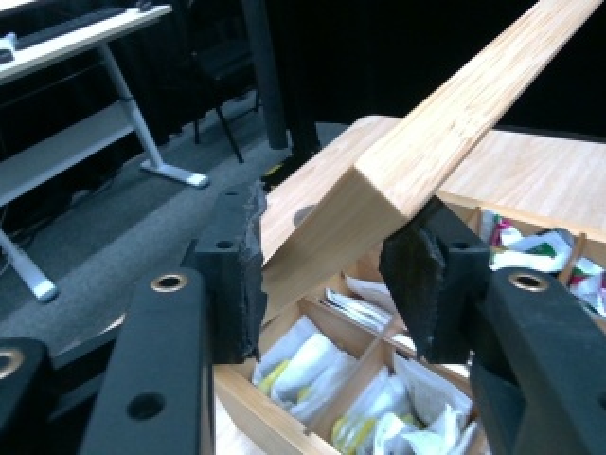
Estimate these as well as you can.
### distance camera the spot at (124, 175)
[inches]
84.2 in.

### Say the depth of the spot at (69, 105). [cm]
181.8 cm.

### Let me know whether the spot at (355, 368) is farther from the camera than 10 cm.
Yep.

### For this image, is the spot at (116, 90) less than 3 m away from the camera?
Yep.

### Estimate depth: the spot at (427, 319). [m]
0.084 m.

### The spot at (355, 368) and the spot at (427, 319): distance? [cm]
16.5 cm.

